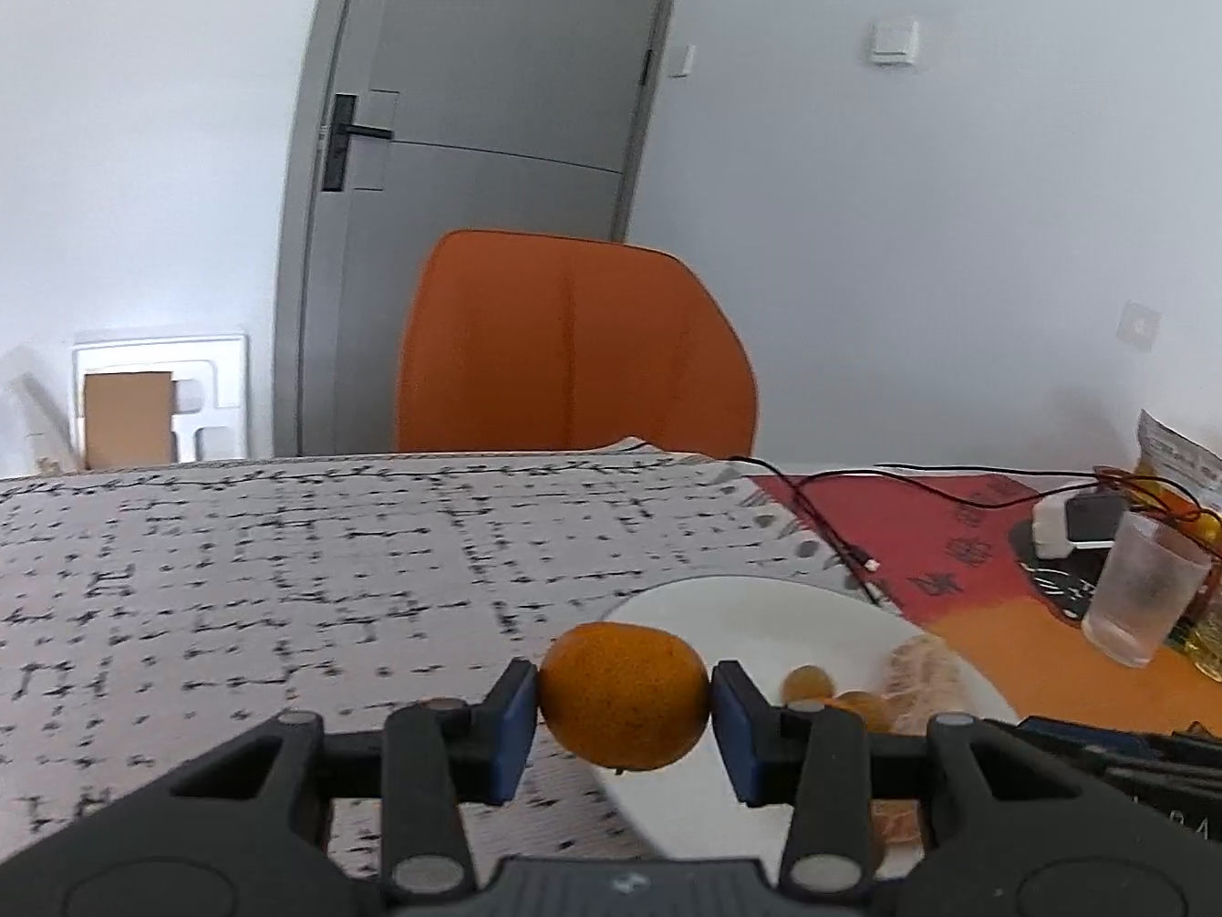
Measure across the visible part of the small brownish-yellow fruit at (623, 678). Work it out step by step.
Physical size ≈ 3.0 cm
Edge pixels: (623, 624), (623, 768)
Apparent size = 768 - 624 = 144 px
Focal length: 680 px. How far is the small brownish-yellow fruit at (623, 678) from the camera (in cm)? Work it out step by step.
Distance from the camera = focal length · physical size / apparent size = 680 · 3.0 / 144 = 14.2 cm
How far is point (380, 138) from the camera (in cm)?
133.5
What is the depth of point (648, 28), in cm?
147.4
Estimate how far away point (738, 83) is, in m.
1.27
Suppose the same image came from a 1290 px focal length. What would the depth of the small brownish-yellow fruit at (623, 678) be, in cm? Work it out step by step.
Distance from the camera = focal length · physical size / apparent size = 1290 · 3.0 / 144 = 26.9 cm
